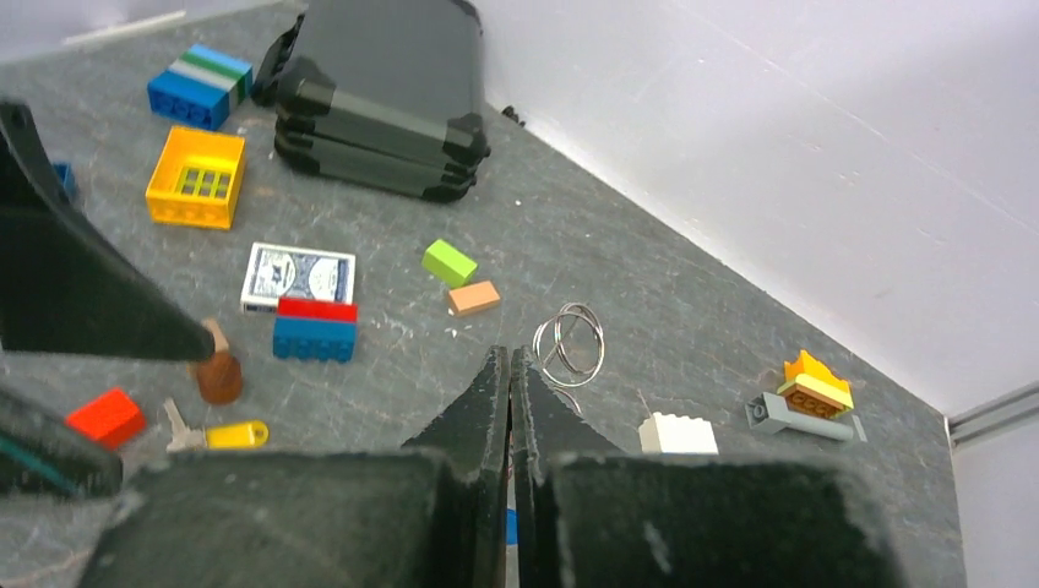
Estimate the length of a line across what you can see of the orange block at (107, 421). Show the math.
Physical span ≈ 3.5 cm
Endpoints: (92, 400), (123, 443)
Span in pixels = √((123 − 92)² + (443 − 400)²) = 53 px
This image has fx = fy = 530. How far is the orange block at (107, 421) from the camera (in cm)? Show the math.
Depth = focal length × physical span / span in pixels = 530 × 3.5 / 53 = 35.0 cm
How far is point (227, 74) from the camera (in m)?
0.579
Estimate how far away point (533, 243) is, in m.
0.634
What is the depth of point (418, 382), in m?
0.470
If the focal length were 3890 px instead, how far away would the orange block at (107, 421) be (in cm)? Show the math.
Depth = focal length × physical span / span in pixels = 3890 × 3.5 / 53 = 256.9 cm
